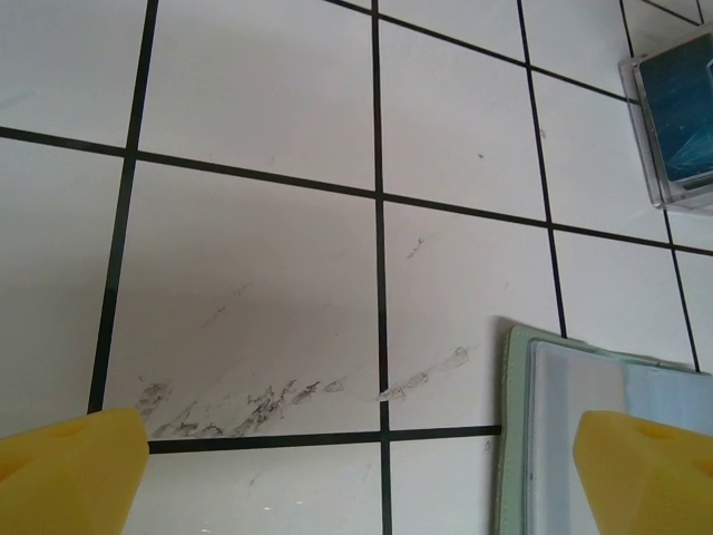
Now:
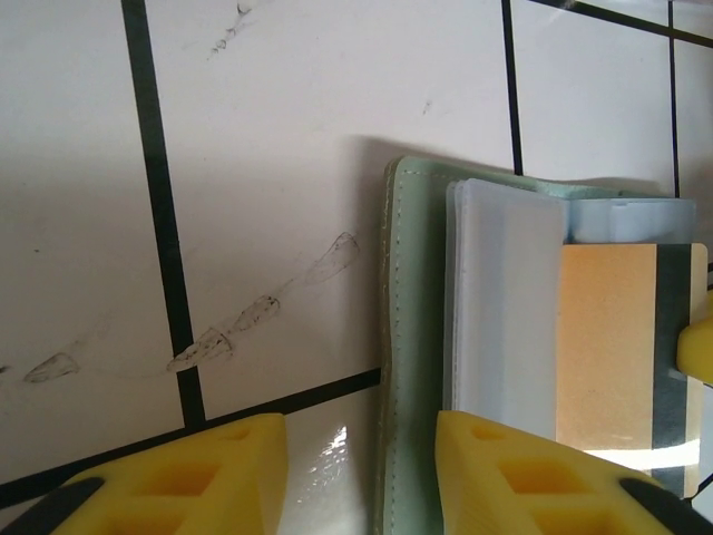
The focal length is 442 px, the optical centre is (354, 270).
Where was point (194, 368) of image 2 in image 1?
[387, 401]
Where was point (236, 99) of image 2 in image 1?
[415, 279]
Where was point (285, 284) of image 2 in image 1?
[431, 368]
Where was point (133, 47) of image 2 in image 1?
[378, 256]
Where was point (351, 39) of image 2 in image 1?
[467, 253]
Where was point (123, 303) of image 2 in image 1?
[363, 363]
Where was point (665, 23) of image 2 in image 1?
[667, 241]
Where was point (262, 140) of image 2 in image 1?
[425, 298]
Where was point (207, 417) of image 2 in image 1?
[390, 429]
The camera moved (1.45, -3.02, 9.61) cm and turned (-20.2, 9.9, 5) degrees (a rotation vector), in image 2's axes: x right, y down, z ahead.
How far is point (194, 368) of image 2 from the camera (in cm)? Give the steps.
Match in image 1: (387, 401)
Lens distortion: small
With the camera's turn undone = (387, 401) rotated by (20.2, -9.9, -5) degrees = (314, 241)
Parallax in y = 241 - 368 = -127 px
Pixels from centre = 241 - 270 = -29 px
Depth = (focal length * move down - pixels from centre * move ahead) / parallax = (442 * (-3.02) - (-29) * 9.61) / (-127) = (-1334.84 - (-278.69)) / (-127) = -1056.15 / (-127) = 8.3 cm
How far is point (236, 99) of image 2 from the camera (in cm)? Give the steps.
Match in image 1: (415, 279)
Lens distortion: small
With the camera's turn undone = (415, 279) rotated by (20.2, -9.9, -5) degrees = (332, 116)
Parallax in x = 332 - 236 = 96 px
Pixels from centre = 332 - 354 = -22 px
Depth = (focal length * move right - pixels from centre * move ahead) / parallax = (442 * 1.45 - (-22) * 9.61) / 96 = (640.9 - (-211.42)) / 96 = 852.32 / 96 = 8.9 cm
